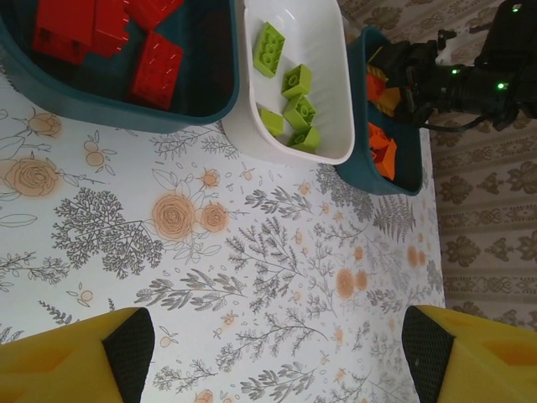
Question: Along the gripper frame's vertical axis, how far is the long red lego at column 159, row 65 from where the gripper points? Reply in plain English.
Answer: In the end effector's frame, the vertical correction needed to align with the long red lego at column 159, row 65 is 6 cm up.

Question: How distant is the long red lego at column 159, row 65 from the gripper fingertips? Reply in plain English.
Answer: The gap from the gripper tips to the long red lego at column 159, row 65 is around 26 cm.

